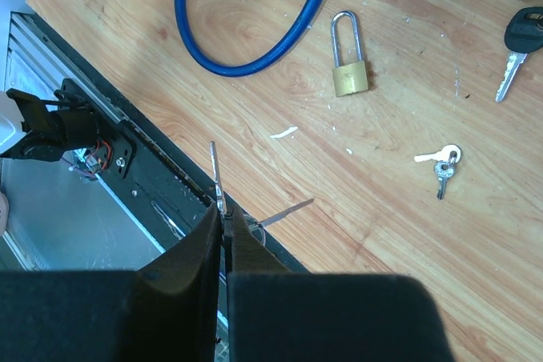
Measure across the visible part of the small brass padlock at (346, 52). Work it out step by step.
Physical size ≈ 2.5 cm
Edge pixels: (333, 55), (361, 50)
Apparent size = √((361 - 333)² + (55 - 50)²) = 28 px
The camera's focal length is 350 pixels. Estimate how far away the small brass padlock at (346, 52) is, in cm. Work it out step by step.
Distance = focal length · physical size / apparent size = 350 · 2.5 / 28 = 31.2 cm
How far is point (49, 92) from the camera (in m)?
0.629
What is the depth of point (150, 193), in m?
0.512
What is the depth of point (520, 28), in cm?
23.4
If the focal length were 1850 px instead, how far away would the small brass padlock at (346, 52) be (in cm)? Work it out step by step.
Distance = focal length · physical size / apparent size = 1850 · 2.5 / 28 = 165.2 cm
